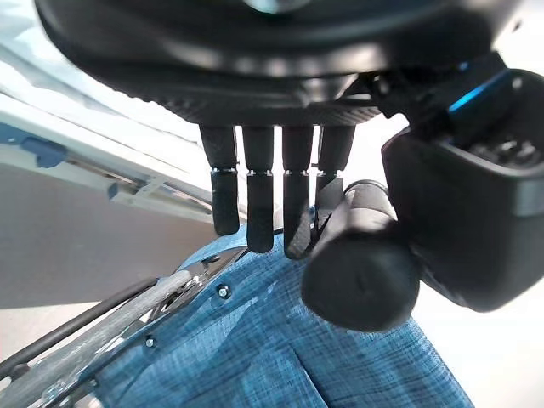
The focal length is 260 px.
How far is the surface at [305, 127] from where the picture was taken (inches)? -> 3.8 in
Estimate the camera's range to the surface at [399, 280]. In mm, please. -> 69 mm
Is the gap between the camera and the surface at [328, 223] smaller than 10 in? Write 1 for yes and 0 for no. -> 1
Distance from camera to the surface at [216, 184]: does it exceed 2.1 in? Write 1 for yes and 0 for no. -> 1
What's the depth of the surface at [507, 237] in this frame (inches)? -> 2.0 in
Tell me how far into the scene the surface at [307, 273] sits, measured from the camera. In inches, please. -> 3.3 in
